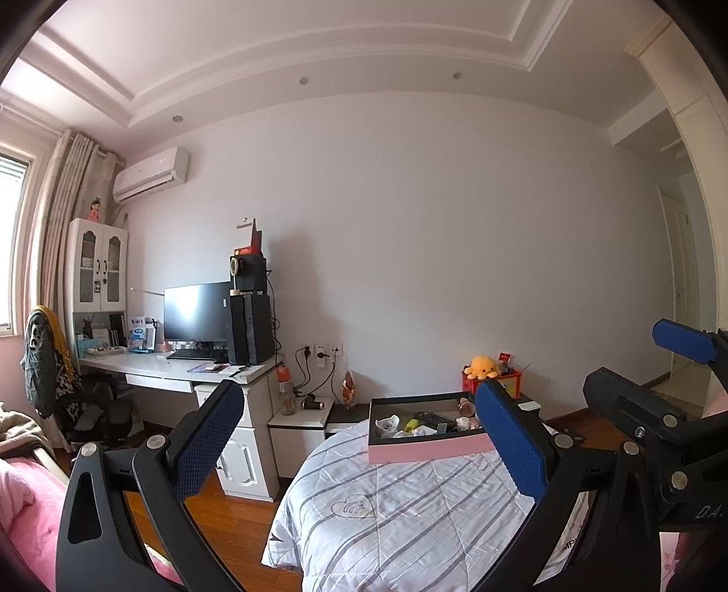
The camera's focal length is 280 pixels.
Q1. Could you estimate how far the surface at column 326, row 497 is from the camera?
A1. About 0.38 meters

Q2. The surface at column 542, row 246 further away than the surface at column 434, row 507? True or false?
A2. True

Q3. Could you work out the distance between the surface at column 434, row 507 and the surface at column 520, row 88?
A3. About 2.51 meters

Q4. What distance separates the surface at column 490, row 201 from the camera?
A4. About 1.65 meters

